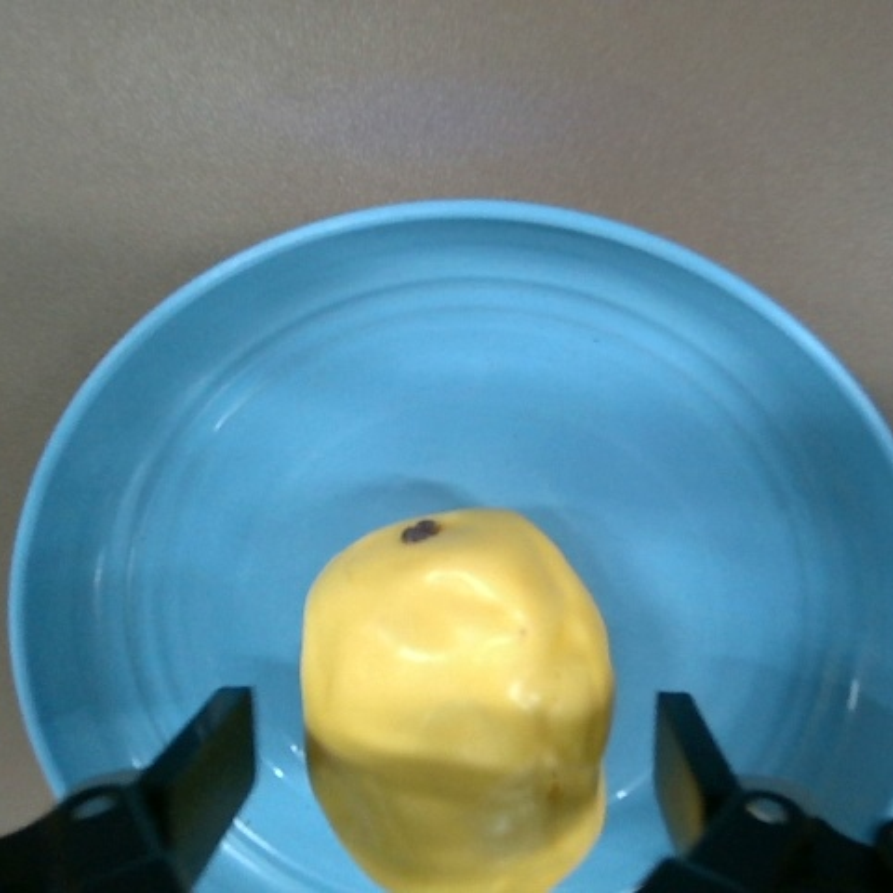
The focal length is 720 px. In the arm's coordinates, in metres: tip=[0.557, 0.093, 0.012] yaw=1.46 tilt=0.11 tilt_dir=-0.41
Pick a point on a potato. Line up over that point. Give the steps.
Potato: at (458, 700)
Spot straight below the gripper: (461, 711)
Offset right in the picture ≈ 0.002 m
Offset up in the picture ≈ 0.023 m
Picture right, in the arm's axes = (cos(yaw), sin(yaw)) = (cos(1.46), sin(1.46)) = (0.111, 0.994)
Picture up, in the arm's axes = (-sin(yaw), cos(yaw)) = (-0.994, 0.111)
Move = offset right * picture right + offset up * picture up = 0.002 * (0.111, 0.994) + 0.023 * (-0.994, 0.111) = (-0.023, 0.005) m
New position = tip + move = (0.557, 0.093) + (-0.023, 0.005) = (0.534, 0.098) m
Length of the move = sqrt((-0.023)^2 + 0.005^2) = 0.024 m
Lined up before moving (within 0.02 m)? 0.024 >= 0.02, so no
